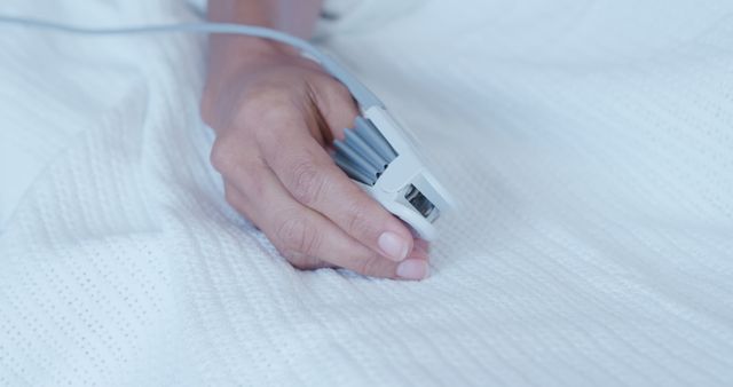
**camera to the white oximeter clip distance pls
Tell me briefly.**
The depth of the white oximeter clip is 45.8 centimeters.

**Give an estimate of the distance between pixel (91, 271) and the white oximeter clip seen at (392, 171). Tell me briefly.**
The straight-line distance between pixel (91, 271) and the white oximeter clip seen at (392, 171) is 12.4 centimeters.

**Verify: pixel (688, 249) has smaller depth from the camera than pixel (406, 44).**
Yes

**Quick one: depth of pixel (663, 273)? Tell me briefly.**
Seen from the camera, pixel (663, 273) lies at a depth of 47.5 centimeters.

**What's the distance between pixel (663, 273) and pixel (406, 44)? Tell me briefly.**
Straight-line distance, pixel (663, 273) to pixel (406, 44): 19.1 centimeters.

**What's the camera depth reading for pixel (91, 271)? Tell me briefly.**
Seen from the camera, pixel (91, 271) lies at a depth of 47.6 centimeters.

